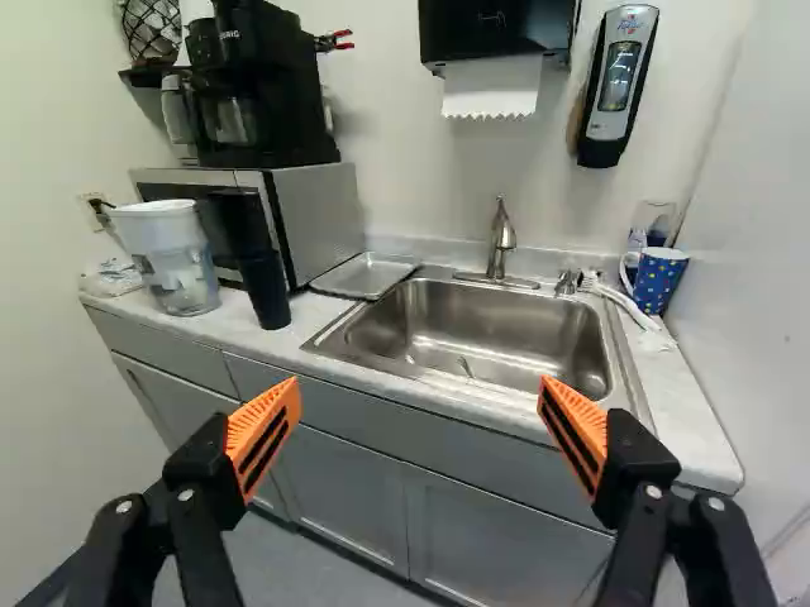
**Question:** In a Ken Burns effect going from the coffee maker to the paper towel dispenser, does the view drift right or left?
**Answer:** Right.

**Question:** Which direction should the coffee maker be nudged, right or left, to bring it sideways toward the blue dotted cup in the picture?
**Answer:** Right.

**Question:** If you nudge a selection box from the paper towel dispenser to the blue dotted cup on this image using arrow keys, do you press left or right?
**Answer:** Right.

